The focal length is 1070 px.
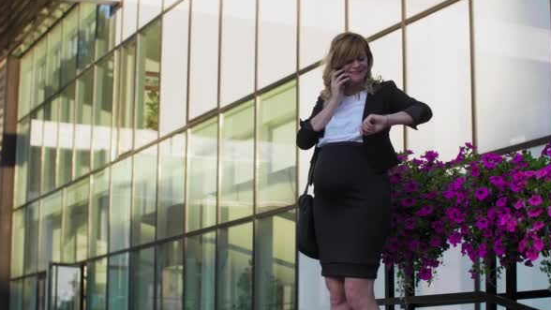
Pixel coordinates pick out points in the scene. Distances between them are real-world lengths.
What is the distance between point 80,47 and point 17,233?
6.85 metres

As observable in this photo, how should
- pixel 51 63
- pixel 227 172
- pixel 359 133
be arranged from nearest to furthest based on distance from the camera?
1. pixel 359 133
2. pixel 227 172
3. pixel 51 63

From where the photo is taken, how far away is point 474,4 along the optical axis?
9.05m

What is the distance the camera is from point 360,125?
4.51m

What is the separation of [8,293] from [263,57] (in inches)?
631

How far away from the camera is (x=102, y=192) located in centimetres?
1991

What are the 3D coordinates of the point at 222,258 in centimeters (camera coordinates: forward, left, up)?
(1420, 70, -137)

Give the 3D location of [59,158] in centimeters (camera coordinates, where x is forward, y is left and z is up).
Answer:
(2324, 470, -8)

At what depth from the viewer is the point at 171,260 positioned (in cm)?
1599

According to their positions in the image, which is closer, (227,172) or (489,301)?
(489,301)

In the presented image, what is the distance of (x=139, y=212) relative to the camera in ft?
57.6

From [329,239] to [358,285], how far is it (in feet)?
0.74

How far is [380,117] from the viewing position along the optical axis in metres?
4.35

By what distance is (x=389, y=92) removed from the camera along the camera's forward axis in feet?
15.2

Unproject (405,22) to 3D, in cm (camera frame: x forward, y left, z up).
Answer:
(1007, -123, 125)

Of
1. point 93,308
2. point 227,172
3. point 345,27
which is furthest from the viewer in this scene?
point 93,308

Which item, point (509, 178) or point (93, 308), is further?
point (93, 308)

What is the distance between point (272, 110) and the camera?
42.4 feet

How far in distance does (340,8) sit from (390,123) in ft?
23.5

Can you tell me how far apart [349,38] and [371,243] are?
852 millimetres

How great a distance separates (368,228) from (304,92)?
25.3 feet

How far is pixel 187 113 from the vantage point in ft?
51.3

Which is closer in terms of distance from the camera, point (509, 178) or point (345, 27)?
point (509, 178)
